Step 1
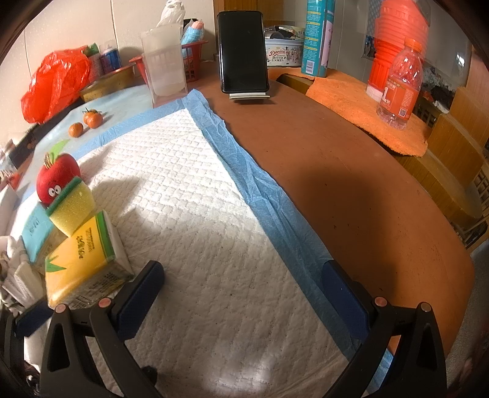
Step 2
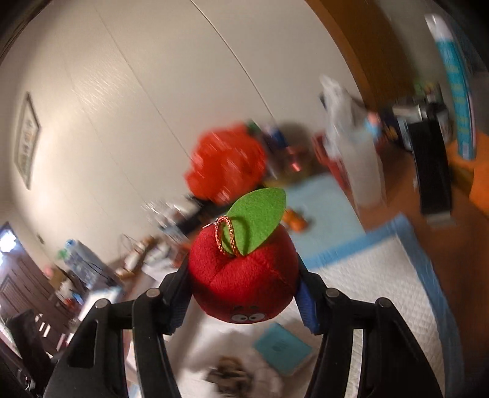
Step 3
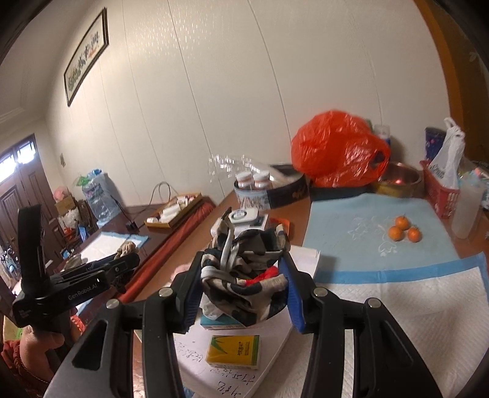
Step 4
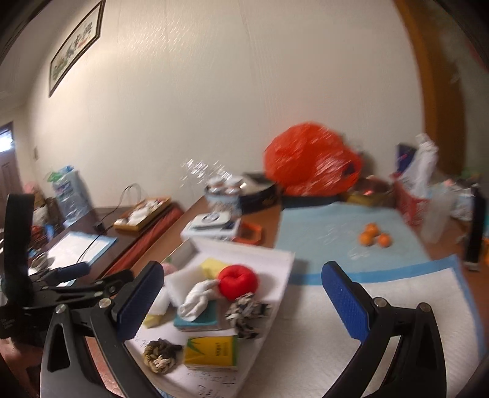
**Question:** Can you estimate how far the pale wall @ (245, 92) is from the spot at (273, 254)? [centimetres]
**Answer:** about 63.6 cm

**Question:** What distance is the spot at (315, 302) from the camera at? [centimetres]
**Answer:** about 27.4 cm

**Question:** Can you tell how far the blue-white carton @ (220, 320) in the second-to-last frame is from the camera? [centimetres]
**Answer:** about 25.4 cm

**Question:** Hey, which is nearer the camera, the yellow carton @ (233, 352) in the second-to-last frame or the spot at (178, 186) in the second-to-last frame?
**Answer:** the yellow carton @ (233, 352) in the second-to-last frame

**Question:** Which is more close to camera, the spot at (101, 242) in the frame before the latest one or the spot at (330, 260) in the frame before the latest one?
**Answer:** the spot at (330, 260) in the frame before the latest one

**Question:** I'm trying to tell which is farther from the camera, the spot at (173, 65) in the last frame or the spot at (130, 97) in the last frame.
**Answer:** the spot at (130, 97) in the last frame

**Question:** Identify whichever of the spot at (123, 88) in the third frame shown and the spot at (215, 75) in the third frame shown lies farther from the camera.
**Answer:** the spot at (123, 88) in the third frame shown

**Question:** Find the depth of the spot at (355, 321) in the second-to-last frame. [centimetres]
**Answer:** about 6.1 cm

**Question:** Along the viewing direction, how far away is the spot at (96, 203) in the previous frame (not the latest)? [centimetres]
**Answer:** about 126.7 cm

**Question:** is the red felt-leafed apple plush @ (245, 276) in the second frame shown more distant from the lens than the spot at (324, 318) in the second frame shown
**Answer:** yes

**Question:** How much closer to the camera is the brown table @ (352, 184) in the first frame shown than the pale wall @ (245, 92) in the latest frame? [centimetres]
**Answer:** 51.0 cm

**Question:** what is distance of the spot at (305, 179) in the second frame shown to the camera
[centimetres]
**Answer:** about 50.0 cm

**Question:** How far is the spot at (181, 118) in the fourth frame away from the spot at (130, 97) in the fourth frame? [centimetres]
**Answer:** about 37.6 cm

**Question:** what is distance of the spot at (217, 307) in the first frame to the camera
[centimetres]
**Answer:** about 9.8 cm

